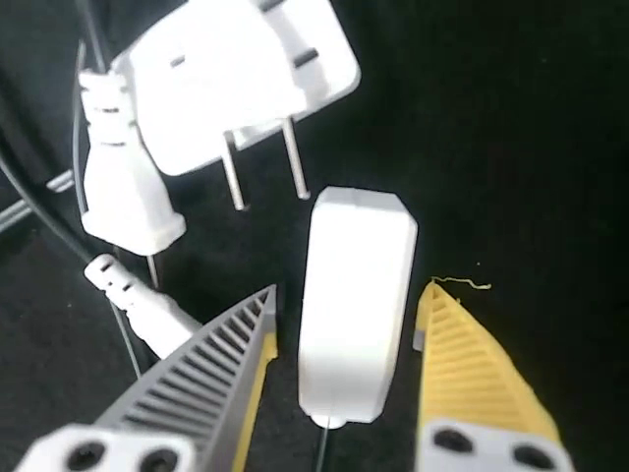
The vector from the white socket block at column 353, row 304 to the white adapter at column 236, row 88 has a length of 0.048 meters.
From where the picture was taken, the spot at column 583, row 88 is about 0.104 meters away.
Between the white socket block at column 353, row 304 and the spot at column 87, row 447, the object deeper in the scene is the white socket block at column 353, row 304.
As far as I can tell, the white two-prong plug at column 124, row 198 is 0.096 meters from the camera.
Seen from the camera, the white adapter at column 236, row 88 lies at a depth of 0.080 meters.
The depth of the spot at column 616, row 40 is 0.102 meters.
From the white two-prong plug at column 124, row 198 to the spot at column 616, row 40 it is 0.116 meters.
